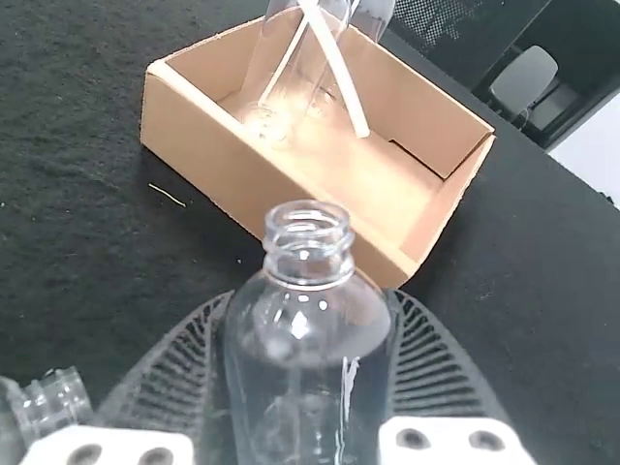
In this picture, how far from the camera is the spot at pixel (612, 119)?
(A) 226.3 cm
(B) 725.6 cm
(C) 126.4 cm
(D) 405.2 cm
C
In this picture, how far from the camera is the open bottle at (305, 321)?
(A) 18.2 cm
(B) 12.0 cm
B
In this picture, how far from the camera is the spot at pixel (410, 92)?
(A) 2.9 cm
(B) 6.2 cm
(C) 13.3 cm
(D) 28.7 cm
D
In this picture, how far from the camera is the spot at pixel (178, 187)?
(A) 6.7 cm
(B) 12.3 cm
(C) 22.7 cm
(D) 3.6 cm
C
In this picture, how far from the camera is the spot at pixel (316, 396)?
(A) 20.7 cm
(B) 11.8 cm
B
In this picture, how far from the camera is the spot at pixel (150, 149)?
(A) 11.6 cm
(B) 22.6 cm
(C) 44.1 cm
B
